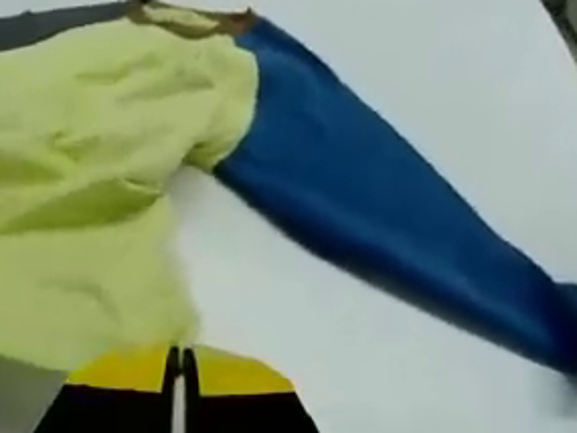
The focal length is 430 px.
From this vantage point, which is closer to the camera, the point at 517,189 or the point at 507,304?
the point at 507,304

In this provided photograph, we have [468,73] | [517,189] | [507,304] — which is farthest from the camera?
[468,73]

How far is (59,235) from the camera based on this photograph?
0.661 feet

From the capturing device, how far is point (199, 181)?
0.27 meters

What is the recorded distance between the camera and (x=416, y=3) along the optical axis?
1.643 feet

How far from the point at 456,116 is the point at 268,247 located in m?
0.22

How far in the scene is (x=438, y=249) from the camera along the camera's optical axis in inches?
10.06

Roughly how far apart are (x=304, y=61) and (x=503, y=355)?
0.28 m

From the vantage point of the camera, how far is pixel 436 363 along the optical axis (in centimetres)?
21.6

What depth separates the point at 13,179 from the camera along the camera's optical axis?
200mm

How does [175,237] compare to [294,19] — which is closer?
[175,237]

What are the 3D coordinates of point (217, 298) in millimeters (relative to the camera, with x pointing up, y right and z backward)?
(-43, -35, -221)

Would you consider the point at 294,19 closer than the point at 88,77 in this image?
No

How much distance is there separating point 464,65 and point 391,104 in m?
0.14

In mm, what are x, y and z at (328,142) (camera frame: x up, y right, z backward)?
(51, 30, -303)

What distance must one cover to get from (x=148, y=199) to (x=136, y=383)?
15.5 cm

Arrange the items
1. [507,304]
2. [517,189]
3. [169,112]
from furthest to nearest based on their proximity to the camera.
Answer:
[517,189] > [169,112] > [507,304]

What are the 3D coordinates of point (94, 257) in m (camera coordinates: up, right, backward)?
(-0.023, -0.095, -0.197)

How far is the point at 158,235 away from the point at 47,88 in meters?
0.17

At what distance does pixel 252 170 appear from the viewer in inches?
10.70

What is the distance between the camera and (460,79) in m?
0.39

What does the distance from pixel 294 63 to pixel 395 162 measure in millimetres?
128

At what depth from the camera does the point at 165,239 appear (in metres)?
0.23
